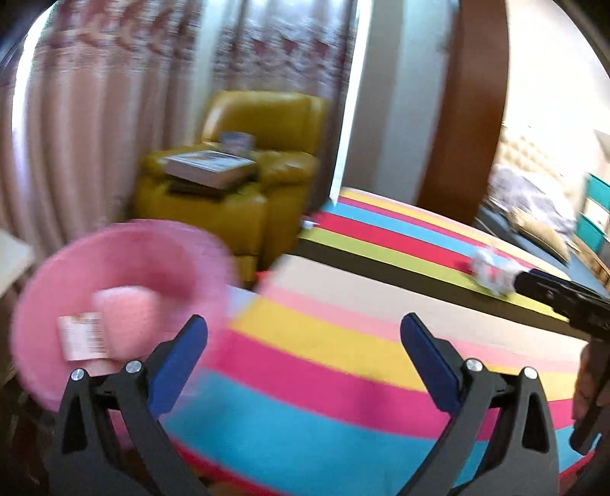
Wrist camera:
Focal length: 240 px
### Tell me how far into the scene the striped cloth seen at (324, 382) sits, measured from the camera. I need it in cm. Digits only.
16.5

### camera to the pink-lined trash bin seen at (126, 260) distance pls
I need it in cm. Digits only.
25.2

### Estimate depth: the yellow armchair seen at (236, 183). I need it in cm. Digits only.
105.2

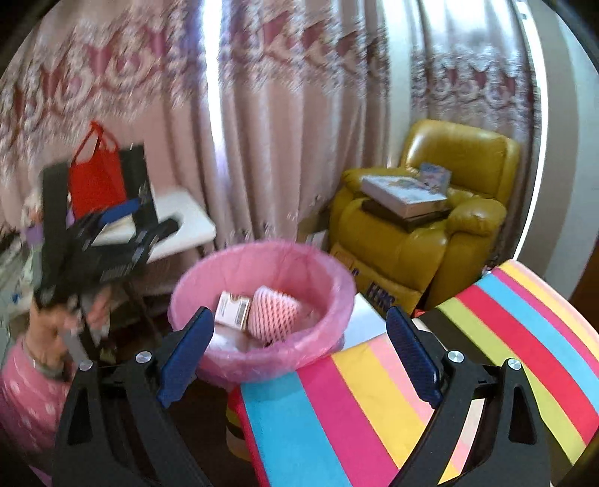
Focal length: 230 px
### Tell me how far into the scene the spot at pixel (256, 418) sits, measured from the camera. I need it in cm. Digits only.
18.2

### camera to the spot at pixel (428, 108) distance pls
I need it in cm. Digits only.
141.5

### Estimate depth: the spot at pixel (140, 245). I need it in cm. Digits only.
16.1

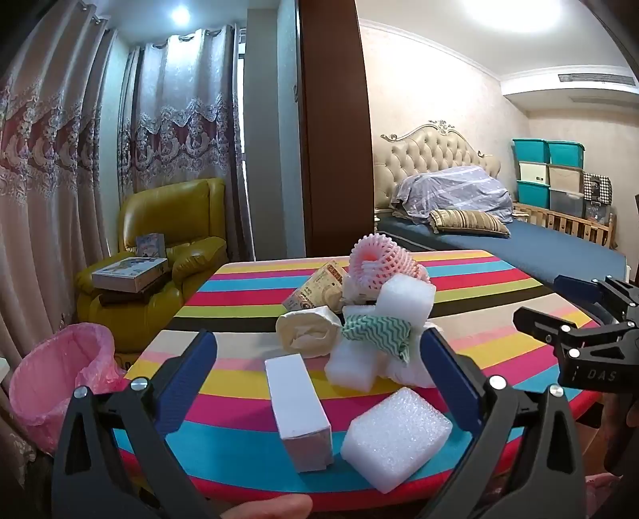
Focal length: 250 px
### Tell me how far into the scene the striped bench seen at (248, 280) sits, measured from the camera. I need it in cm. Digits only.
55.9

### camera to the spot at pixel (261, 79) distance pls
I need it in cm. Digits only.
137.2

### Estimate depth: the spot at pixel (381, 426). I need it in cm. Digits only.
14.4

